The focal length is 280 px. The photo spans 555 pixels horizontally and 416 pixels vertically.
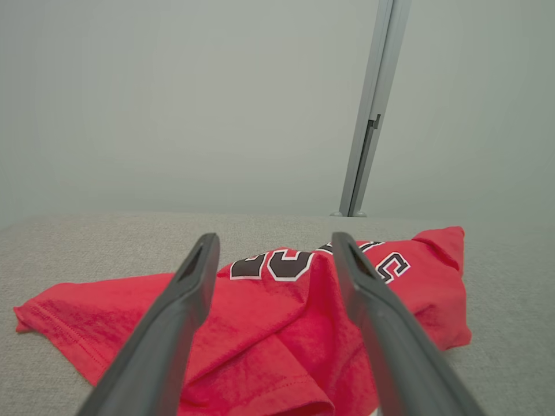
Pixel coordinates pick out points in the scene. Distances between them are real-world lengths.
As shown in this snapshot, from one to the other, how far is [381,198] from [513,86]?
41.3 centimetres

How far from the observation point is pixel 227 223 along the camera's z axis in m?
0.422

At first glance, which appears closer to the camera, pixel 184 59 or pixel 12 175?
pixel 184 59

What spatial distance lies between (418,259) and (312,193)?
486 millimetres

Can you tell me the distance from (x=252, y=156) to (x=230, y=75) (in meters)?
0.184

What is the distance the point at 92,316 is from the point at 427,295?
257mm

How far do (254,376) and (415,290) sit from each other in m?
0.141

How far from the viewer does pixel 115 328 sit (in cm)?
21.5

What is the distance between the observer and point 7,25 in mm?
510

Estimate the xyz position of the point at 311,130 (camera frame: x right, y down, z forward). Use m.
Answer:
(0.080, -0.183, 0.671)

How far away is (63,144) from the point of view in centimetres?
62.5

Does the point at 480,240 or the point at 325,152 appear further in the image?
the point at 325,152

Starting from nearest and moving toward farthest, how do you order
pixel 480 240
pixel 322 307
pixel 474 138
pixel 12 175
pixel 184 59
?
pixel 322 307 < pixel 480 240 < pixel 184 59 < pixel 12 175 < pixel 474 138

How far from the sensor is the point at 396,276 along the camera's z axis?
0.252 m

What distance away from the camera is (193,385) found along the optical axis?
178 mm

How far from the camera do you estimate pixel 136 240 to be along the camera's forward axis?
364 mm

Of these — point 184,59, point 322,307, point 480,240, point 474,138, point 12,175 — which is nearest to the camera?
point 322,307

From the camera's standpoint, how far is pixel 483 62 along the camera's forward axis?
0.634 m

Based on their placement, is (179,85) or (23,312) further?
(179,85)

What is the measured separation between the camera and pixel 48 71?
55.7cm

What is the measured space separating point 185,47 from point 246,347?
23.17 inches

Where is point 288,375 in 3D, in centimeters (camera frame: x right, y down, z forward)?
(0.6, 10.1, 17.2)

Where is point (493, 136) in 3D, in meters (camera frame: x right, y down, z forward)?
(0.558, -0.186, 0.712)
